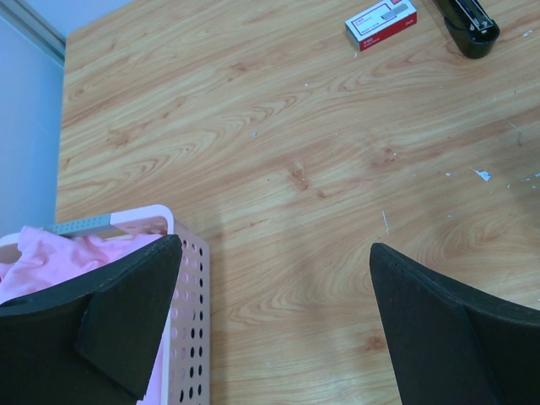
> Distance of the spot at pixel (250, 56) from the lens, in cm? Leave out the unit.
42
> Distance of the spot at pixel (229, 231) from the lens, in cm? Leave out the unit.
35
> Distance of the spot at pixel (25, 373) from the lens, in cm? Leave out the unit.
6
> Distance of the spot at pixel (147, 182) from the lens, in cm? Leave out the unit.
40
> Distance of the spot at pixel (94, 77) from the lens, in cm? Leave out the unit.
51
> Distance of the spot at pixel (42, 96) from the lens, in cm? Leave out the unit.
52
